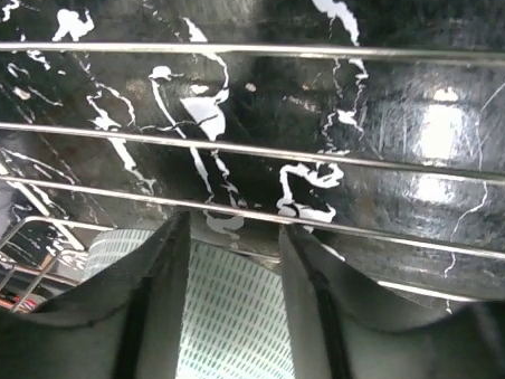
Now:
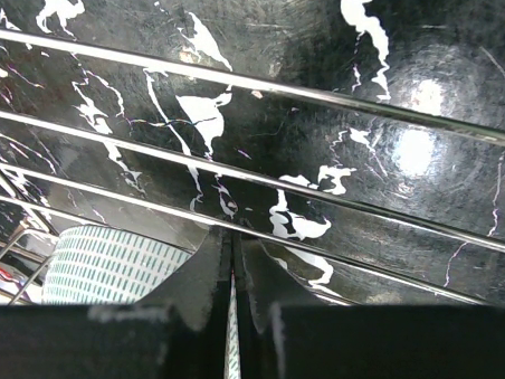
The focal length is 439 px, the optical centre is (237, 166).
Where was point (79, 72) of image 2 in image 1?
[92, 85]
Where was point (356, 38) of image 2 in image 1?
[329, 23]
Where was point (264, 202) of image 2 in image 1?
[271, 198]
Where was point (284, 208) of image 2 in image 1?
[290, 200]
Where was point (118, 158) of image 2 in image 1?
[133, 167]
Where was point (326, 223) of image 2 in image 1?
[331, 211]
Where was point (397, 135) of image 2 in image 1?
[380, 112]
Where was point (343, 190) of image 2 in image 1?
[341, 174]
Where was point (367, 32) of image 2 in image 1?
[337, 17]
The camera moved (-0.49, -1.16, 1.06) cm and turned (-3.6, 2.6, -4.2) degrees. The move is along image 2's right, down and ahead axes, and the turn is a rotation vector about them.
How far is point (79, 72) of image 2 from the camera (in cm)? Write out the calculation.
Same point in image 1: (92, 85)
Lens distortion: small
Without the rotation = (92, 85) rotated by (3.6, -2.6, 4.2) degrees = (75, 43)
Parallax in y = 43 − 72 = -29 px
Pixels from centre = 43 − 166 = -123 px
Depth = (focal length × move down − pixels from centre × move ahead) ÷ parallax = (439 × (-1.16) − (-123) × 1.06) ÷ (-29) = (-509.24 − (-130.38)) ÷ (-29) = -378.86 ÷ (-29) = 13.1 cm
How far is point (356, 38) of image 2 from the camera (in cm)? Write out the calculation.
Same point in image 1: (329, 23)
Lens distortion: small
Without the rotation = (329, 23) rotated by (3.6, -2.6, 4.2) degrees = (322, 0)
Parallax in y = 0 − 38 = -38 px
Pixels from centre = 0 − 166 = -166 px
Depth = (focal length × move down − pixels from centre × move ahead) ÷ parallax = (439 × (-1.16) − (-166) × 1.06) ÷ (-38) = (-509.24 − (-175.96)) ÷ (-38) = -333.28 ÷ (-38) = 8.8 cm
